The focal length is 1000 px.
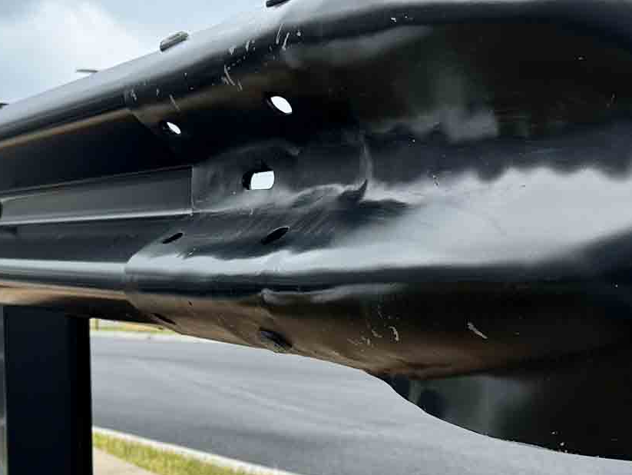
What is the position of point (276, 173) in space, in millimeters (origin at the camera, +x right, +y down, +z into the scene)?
(-58, -91, 1473)

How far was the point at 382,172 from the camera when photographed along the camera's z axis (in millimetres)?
1251

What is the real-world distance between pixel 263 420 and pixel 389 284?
301 inches

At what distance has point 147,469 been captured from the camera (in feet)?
17.9

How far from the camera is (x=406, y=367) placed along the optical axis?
3.91 feet

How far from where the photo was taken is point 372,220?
120 cm

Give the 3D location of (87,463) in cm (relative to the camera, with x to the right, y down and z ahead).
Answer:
(-61, 60, 262)

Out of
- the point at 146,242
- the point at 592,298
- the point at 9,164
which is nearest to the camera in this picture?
the point at 592,298

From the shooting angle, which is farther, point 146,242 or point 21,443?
point 21,443

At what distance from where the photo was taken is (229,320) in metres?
1.44

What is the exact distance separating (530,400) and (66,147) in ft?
4.18

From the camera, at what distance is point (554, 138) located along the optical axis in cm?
107

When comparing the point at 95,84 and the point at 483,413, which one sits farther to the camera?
the point at 95,84

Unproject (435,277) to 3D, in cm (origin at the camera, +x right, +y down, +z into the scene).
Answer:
(13, 4, 108)

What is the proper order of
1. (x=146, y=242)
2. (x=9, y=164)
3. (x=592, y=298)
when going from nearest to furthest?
1. (x=592, y=298)
2. (x=146, y=242)
3. (x=9, y=164)

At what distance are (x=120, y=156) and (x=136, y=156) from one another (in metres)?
0.05

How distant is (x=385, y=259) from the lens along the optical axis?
3.72 ft

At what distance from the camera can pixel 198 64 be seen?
5.02 ft

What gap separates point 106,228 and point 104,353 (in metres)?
13.7

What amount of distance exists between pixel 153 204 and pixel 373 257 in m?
0.78

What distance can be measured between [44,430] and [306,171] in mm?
1492

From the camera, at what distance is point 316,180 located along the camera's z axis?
139 centimetres

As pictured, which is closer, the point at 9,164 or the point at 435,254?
the point at 435,254
